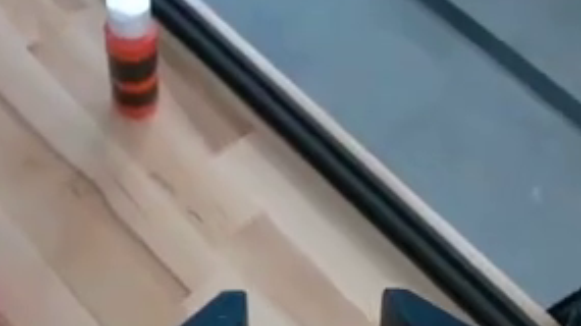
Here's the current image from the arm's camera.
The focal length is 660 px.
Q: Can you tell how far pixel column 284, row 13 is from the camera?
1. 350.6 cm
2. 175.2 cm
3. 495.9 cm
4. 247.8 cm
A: 2.
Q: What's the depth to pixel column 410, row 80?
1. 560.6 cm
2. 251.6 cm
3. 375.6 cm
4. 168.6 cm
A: 4.
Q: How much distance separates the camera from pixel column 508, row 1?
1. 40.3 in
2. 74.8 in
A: 2.
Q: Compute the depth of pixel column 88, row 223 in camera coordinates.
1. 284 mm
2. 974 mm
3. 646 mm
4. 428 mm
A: 4.
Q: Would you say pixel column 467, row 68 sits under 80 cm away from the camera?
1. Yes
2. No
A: 2.
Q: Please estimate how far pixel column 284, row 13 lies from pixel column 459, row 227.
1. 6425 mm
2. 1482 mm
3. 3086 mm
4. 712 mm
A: 4.
